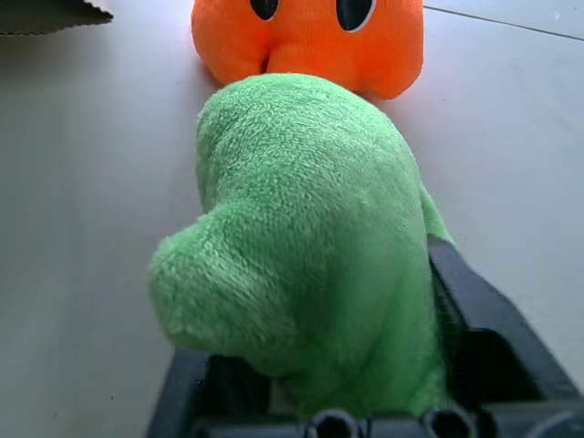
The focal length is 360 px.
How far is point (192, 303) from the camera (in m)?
0.052
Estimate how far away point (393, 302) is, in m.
0.062
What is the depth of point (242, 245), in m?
0.054
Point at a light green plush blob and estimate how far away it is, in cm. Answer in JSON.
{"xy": [298, 277], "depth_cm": 5.5}
